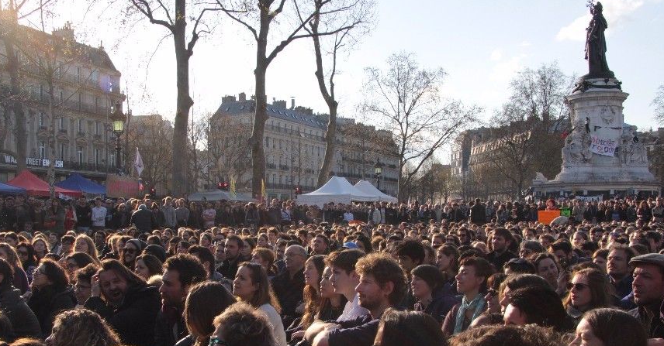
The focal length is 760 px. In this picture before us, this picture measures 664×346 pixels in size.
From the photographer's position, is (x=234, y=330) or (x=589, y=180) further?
(x=589, y=180)

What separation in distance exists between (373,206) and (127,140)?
20253mm

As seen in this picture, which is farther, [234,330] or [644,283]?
[644,283]

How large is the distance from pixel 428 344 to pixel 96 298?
4052 mm

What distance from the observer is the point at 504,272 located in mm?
6919

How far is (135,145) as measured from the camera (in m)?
66.7

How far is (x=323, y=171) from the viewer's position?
34.8m

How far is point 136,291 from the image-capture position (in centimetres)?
618

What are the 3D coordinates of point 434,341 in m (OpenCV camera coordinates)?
(0.45, 0.75, 3.34)

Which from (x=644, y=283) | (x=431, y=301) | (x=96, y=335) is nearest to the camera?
(x=96, y=335)

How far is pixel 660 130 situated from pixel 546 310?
82.8 meters

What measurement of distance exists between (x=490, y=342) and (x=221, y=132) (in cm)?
7382

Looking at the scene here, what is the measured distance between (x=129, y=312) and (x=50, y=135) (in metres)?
21.6

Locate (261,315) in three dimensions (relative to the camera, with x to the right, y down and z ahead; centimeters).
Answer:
(-36, 74, 391)

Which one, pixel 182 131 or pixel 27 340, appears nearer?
pixel 27 340

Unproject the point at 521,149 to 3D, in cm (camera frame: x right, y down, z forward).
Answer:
(1625, -206, 6522)

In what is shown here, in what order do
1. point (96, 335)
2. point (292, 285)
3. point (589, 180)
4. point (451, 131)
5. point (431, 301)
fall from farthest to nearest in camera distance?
point (451, 131) > point (589, 180) > point (292, 285) > point (431, 301) > point (96, 335)

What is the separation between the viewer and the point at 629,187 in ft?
135

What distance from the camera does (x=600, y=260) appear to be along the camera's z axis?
8.76 m

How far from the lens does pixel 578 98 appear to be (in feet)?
138

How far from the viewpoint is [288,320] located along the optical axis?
25.6 feet

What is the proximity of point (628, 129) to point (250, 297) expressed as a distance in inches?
1601

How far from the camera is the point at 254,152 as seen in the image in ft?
88.1
